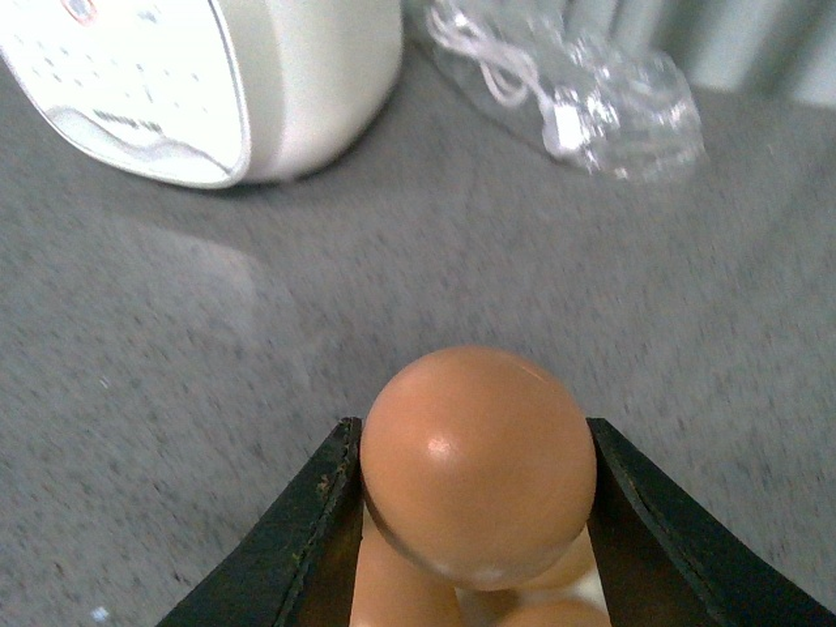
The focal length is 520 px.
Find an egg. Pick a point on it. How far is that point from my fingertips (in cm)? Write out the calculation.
Where the fingertips would meet: at (459, 436), depth ~ 10.0 cm
Egg: at (477, 450), depth ~ 8.0 cm
Ahead = object depth - fingertip depth = 8.0 - 10.0 = -2.0 cm
Right of the fingertips ~ 0.1 cm
Down from the fingertips ~ -0.3 cm
Distance = sqrt(ahead**2 + right**2 + down**2) = sqrt((-2.0)**2 + 0.1**2 + (-0.3)**2) = 2.0 cm
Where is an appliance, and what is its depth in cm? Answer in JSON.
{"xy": [184, 92], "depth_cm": 26.0}
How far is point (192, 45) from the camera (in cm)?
24.1
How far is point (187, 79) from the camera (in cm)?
25.3
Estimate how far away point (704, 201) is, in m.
0.414
